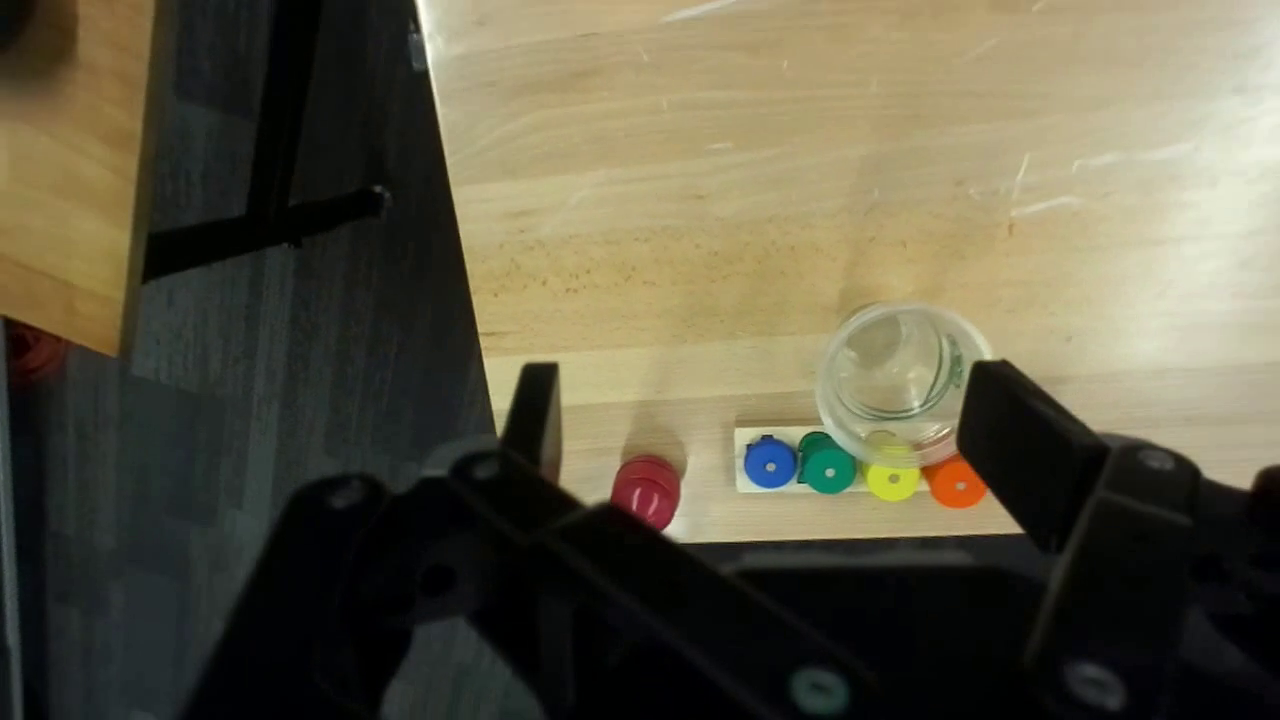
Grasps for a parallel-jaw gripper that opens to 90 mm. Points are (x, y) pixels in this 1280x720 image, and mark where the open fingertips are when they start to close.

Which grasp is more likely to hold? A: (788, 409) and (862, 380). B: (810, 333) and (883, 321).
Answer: A

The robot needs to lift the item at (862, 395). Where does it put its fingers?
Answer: [[813, 313], [879, 341]]

